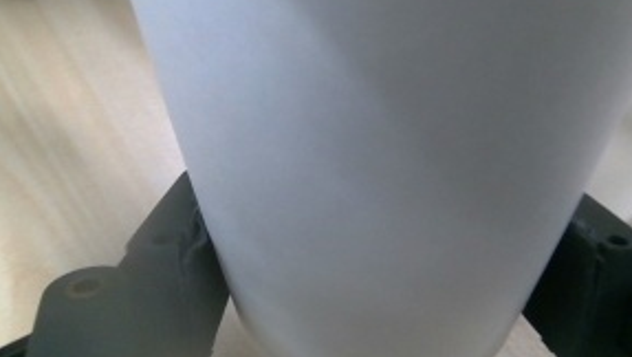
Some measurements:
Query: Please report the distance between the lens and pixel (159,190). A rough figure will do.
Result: 0.14m
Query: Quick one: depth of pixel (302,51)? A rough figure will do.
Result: 0.04m
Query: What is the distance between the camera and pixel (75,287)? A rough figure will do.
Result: 0.06m
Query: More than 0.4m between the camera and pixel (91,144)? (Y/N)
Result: N
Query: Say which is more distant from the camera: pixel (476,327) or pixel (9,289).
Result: Pixel (9,289)
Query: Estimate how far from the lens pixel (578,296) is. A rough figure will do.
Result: 0.07m
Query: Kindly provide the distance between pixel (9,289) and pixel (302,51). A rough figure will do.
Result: 0.12m
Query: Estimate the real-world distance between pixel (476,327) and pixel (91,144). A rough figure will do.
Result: 0.13m
